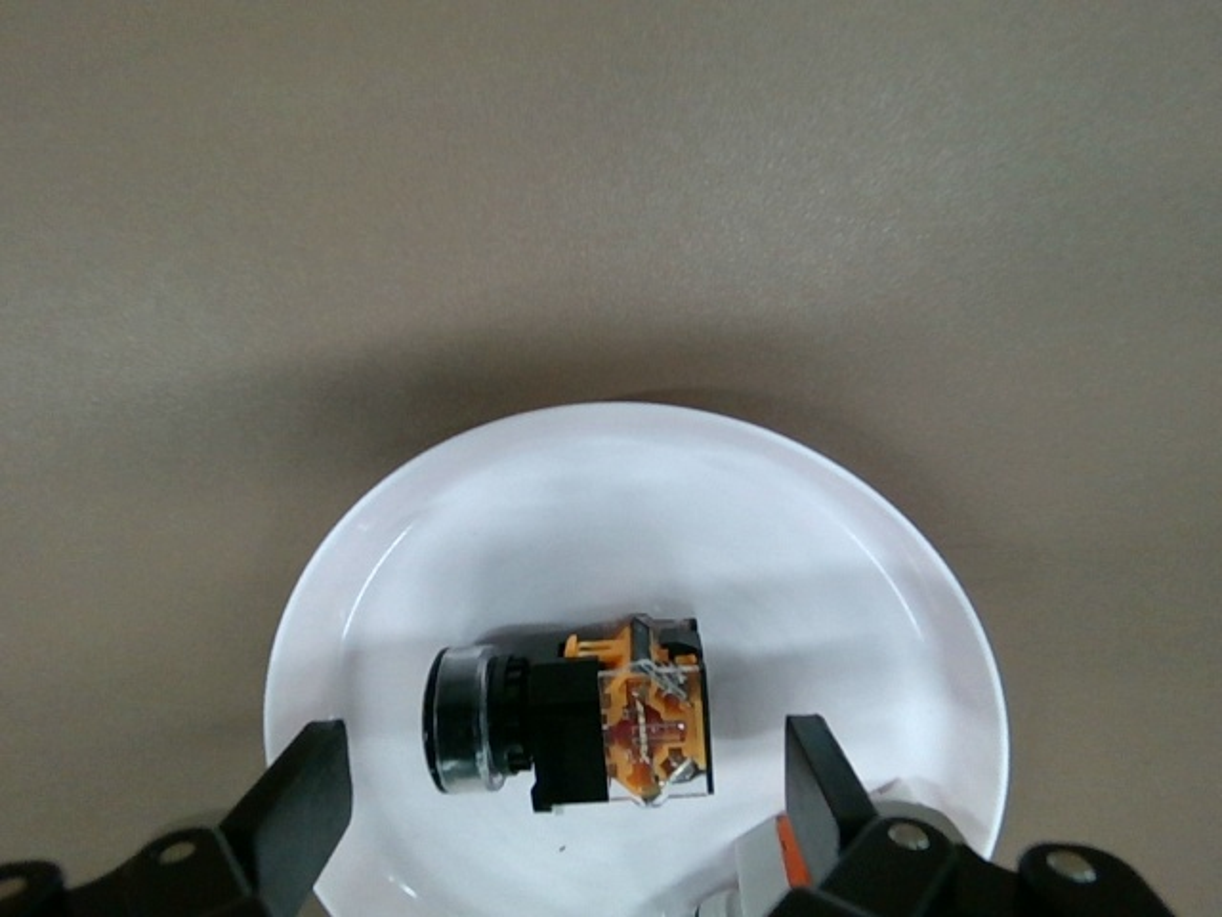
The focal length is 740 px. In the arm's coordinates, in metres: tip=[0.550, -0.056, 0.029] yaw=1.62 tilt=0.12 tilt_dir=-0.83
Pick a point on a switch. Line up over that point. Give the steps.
Switch: at (573, 725)
Where the gripper would land: (570, 715)
Error right in the image ≈ 0.001 m
Error up in the image ≈ -0.002 m
Image right, in the arm's axes = (cos(yaw), sin(yaw)) = (cos(1.62), sin(1.62)) = (-0.049, 0.999)
Image up, in the arm's axes = (-sin(yaw), cos(yaw)) = (-0.999, -0.049)
Move = error right · image right + error up · image up = 0.001 · (-0.049, 0.999) + (-0.002) · (-0.999, -0.049) = (0.002, 0.001) m
Goal = tip + move = (0.550, -0.056) + (0.002, 0.001) = (0.552, -0.055) m
Length of the move = √(0.002² + 0.001²) = 0.002 m
Lined up already (within 0.02 m)? 0.002 < 0.02, so yes
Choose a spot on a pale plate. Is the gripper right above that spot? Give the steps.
Pale plate: at (631, 495)
Where the gripper would land: (570, 715)
Error right in the image ≈ 0.013 m
Error up in the image ≈ 0.046 m
Image right, in the arm's axes = (cos(yaw), sin(yaw)) = (cos(1.62), sin(1.62)) = (-0.049, 0.999)
Image up, in the arm's axes = (-sin(yaw), cos(yaw)) = (-0.999, -0.049)
Move = error right · image right + error up · image up = 0.013 · (-0.049, 0.999) + 0.046 · (-0.999, -0.049) = (-0.047, 0.011) m
Goal = tip + move = (0.550, -0.056) + (-0.047, 0.011) = (0.503, -0.045) m
Length of the move = √((-0.047)² + 0.011²) = 0.048 m
Lined up (within 0.02 m)? 0.048 ≥ 0.02, so no
